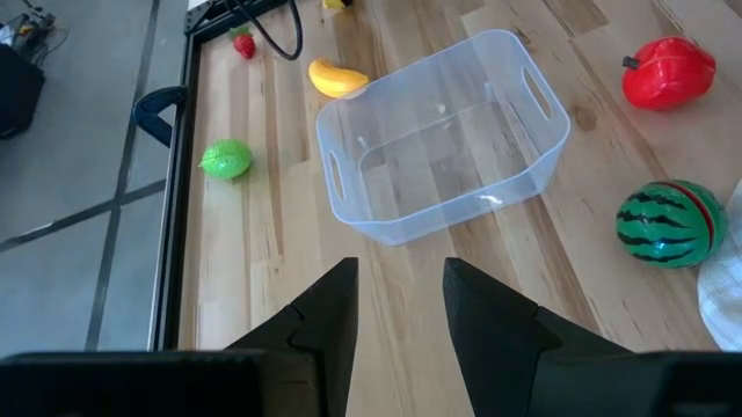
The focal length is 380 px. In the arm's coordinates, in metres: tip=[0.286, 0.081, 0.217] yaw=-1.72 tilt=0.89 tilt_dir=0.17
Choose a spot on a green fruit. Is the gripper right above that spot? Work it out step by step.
Green fruit: at (227, 155)
Spot straight below the gripper: (491, 357)
Gap right in the picture ≈ -0.269 m
Gap up in the picture ≈ 0.235 m
Picture right, in the arm's axes = (cos(yaw), sin(yaw)) = (cos(-1.72), sin(-1.72)) = (-0.149, -0.989)
Picture up, in the arm's axes = (-sin(yaw), cos(yaw)) = (0.989, -0.149)
Move = gap right × picture right + gap up × picture up = -0.269 × (-0.149, -0.989) + 0.235 × (0.989, -0.149) = (0.272, 0.231) m
Target = tip + move = (0.286, 0.081) + (0.272, 0.231) = (0.558, 0.312) m
Length of the move = √(0.272² + 0.231²) = 0.357 m
Lined up (within 0.02 m)? 0.357 ≥ 0.02, so no
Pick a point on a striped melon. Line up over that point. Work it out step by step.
Striped melon: at (670, 218)
Spot straight below the gripper: (491, 357)
Gap right in the picture ≈ 0.132 m
Gap up in the picture ≈ 0.076 m
Picture right, in the arm's axes = (cos(yaw), sin(yaw)) = (cos(-1.72), sin(-1.72)) = (-0.149, -0.989)
Picture up, in the arm's axes = (-sin(yaw), cos(yaw)) = (0.989, -0.149)
Move = gap right × picture right + gap up × picture up = 0.132 × (-0.149, -0.989) + 0.076 × (0.989, -0.149) = (0.055, -0.142) m
Target = tip + move = (0.286, 0.081) + (0.055, -0.142) = (0.341, -0.061) m
Length of the move = √(0.055² + (-0.142)²) = 0.152 m
Lined up to begin with (within 0.02 m)? 0.152 ≥ 0.02, so no
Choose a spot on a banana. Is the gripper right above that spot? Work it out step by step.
Banana: at (336, 81)
Spot straight below the gripper: (491, 357)
Gap right in the picture ≈ -0.136 m
Gap up in the picture ≈ 0.321 m
Picture right, in the arm's axes = (cos(yaw), sin(yaw)) = (cos(-1.72), sin(-1.72)) = (-0.149, -0.989)
Picture up, in the arm's axes = (-sin(yaw), cos(yaw)) = (0.989, -0.149)
Move = gap right × picture right + gap up × picture up = -0.136 × (-0.149, -0.989) + 0.321 × (0.989, -0.149) = (0.338, 0.087) m
Target = tip + move = (0.286, 0.081) + (0.338, 0.087) = (0.624, 0.168) m
Length of the move = √(0.338² + 0.087²) = 0.349 m
Lined up (within 0.02 m)? 0.349 ≥ 0.02, so no
